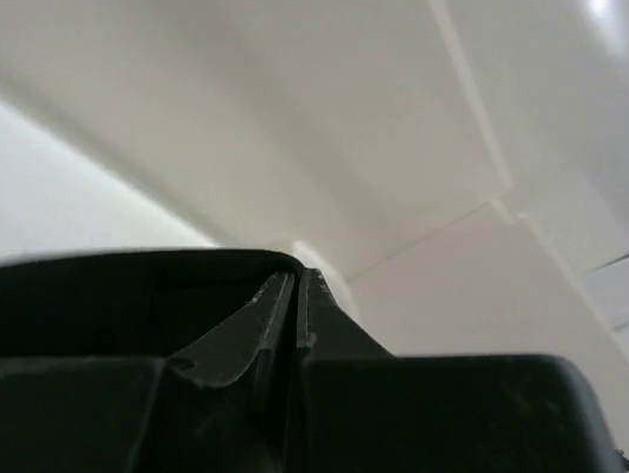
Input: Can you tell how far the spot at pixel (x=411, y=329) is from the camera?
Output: 102.0 centimeters
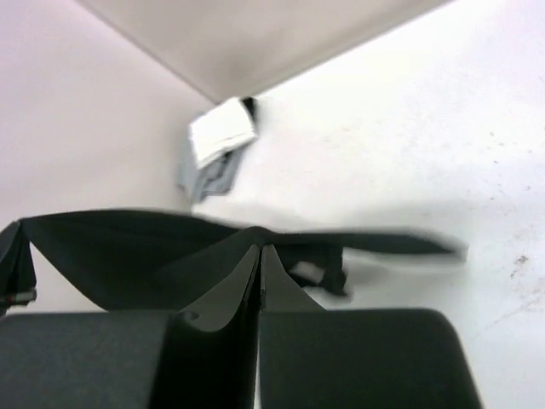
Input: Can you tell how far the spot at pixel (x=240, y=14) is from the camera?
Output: 70.1 centimeters
